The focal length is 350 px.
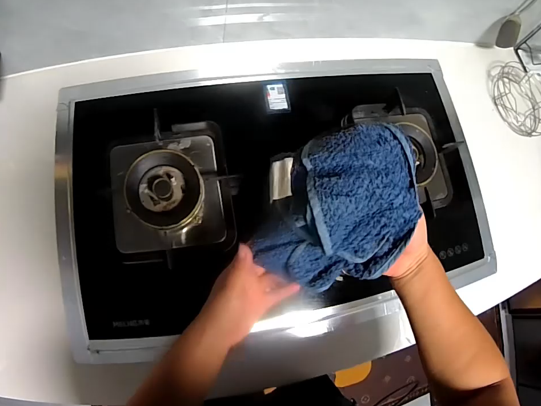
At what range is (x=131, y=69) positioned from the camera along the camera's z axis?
0.57 m

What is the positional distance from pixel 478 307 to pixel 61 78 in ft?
3.03

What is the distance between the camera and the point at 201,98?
1.869 ft

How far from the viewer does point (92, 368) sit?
0.47 m

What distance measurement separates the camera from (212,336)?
14.19 inches

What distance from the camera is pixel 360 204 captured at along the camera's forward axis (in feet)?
0.94

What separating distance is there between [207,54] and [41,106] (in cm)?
33.4

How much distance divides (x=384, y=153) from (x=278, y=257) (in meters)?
0.15

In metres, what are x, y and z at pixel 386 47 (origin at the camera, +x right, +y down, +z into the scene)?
(0.262, -0.340, 0.703)

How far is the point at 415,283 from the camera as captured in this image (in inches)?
14.20

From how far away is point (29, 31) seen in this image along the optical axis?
455 millimetres

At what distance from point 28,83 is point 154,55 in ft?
0.87

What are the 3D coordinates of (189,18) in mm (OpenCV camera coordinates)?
(-139, -308, 525)

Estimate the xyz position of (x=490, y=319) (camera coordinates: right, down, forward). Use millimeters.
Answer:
(1010, 576, 1345)

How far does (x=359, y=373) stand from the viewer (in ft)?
3.91

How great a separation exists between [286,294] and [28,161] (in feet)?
1.59

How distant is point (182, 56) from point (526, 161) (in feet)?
2.63

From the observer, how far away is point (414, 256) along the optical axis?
36.4 centimetres
